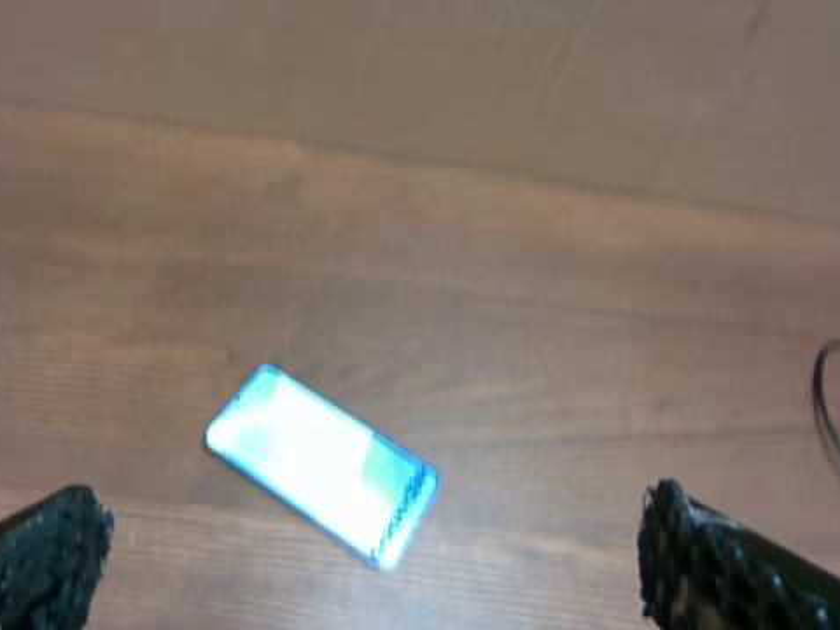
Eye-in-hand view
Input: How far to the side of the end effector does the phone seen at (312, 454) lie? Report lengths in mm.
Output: left 48
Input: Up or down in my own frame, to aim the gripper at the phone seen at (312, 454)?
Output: down
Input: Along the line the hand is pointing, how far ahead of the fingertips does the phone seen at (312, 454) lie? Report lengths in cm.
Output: 24.6
